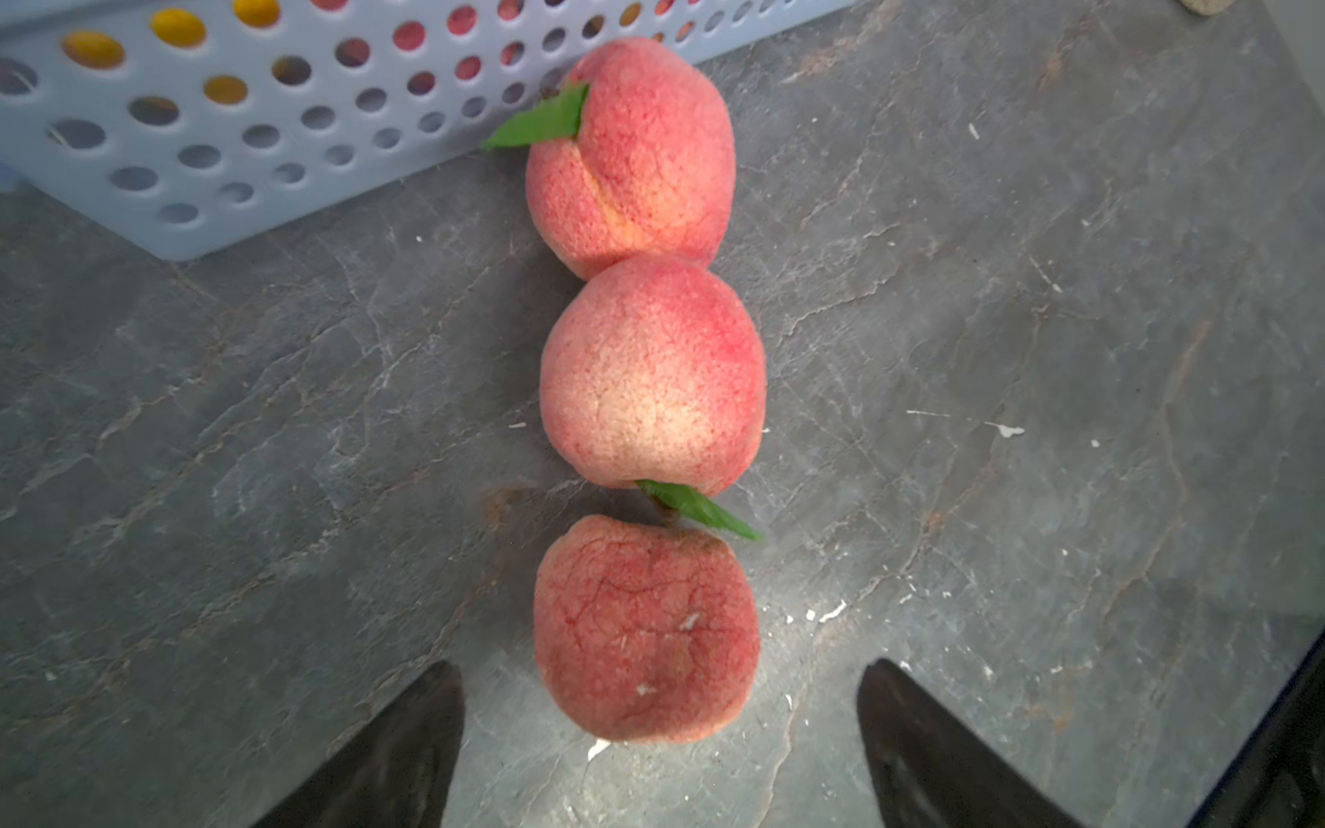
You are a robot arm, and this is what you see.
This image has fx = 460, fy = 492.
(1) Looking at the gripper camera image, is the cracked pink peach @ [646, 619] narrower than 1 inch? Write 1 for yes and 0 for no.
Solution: 0
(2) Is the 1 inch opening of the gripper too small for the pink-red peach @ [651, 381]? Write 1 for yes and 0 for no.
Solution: 1
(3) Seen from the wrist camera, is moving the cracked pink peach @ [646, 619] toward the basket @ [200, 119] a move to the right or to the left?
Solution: left
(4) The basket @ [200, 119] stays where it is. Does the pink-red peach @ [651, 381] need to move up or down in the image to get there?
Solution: up
